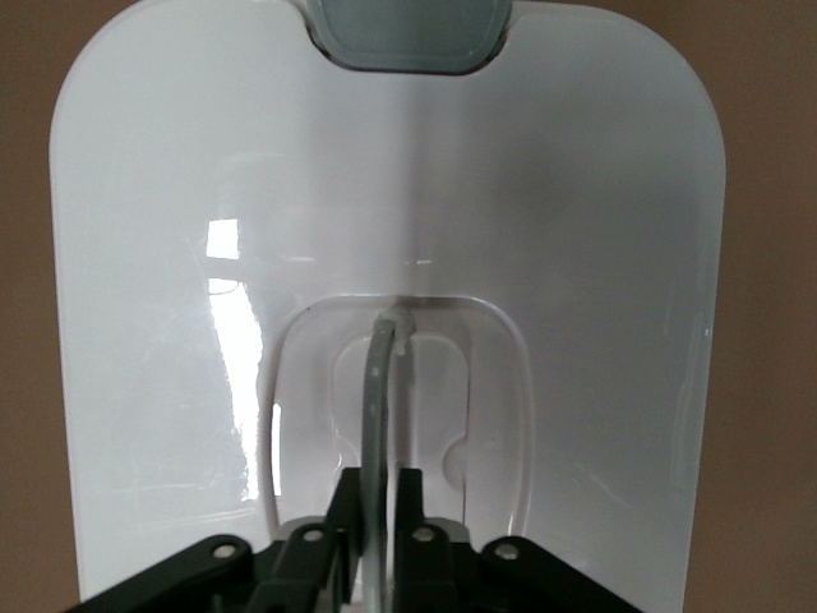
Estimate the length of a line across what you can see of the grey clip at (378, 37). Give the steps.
True span ~ 6.9 cm
Edges: (310, 37), (503, 37)
Span in pixels = 503 - 310 = 193 px
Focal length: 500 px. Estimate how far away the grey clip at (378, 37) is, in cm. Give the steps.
Depth = focal length * true span / span in pixels = 500 * 6.9 / 193 = 17.9 cm
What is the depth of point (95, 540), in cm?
18.7
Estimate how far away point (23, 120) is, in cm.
27.9
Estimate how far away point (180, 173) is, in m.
0.17
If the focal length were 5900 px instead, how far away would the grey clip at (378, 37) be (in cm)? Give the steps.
Depth = focal length * true span / span in pixels = 5900 * 6.9 / 193 = 210.9 cm
